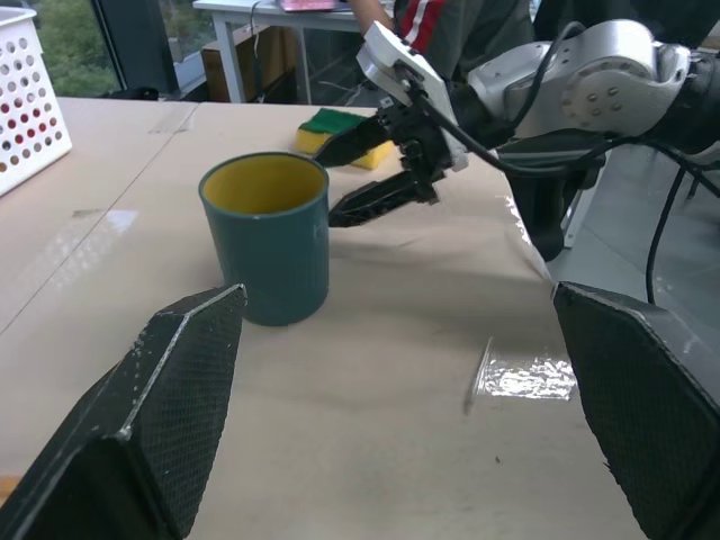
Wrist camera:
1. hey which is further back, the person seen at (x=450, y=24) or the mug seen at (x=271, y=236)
person
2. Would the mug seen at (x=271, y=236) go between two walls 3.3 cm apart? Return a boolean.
false
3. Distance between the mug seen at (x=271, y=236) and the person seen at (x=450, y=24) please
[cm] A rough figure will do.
74
